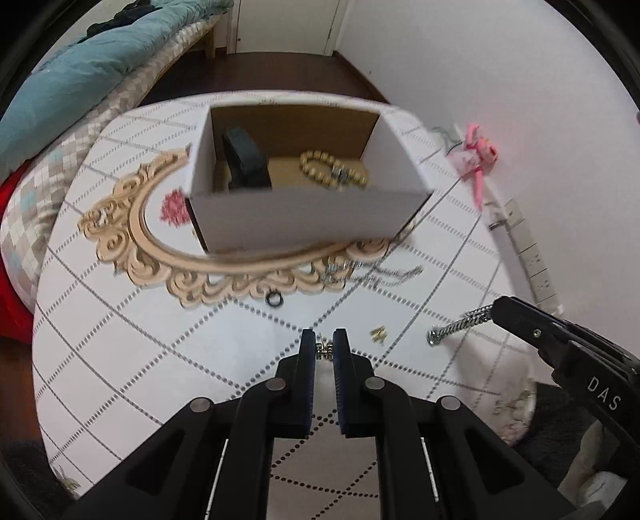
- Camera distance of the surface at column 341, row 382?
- approximately 8.3 cm
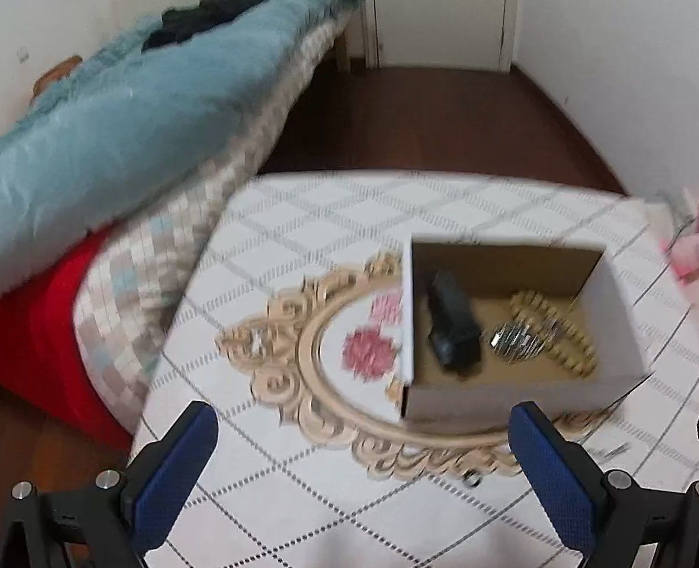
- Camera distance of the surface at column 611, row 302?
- approximately 23.0 cm
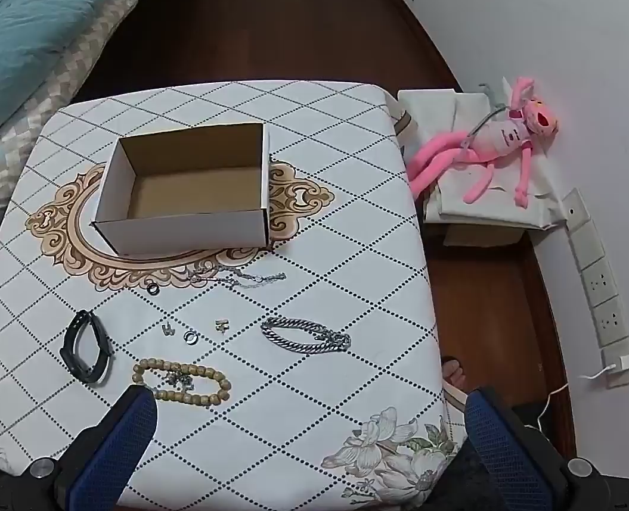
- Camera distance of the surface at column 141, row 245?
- approximately 36.1 cm
